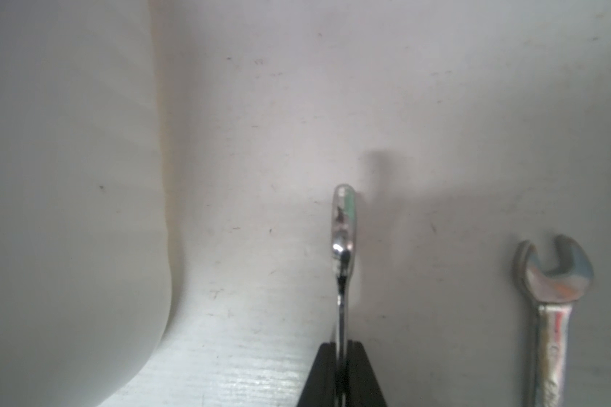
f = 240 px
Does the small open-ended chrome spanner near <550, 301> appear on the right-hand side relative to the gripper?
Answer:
yep
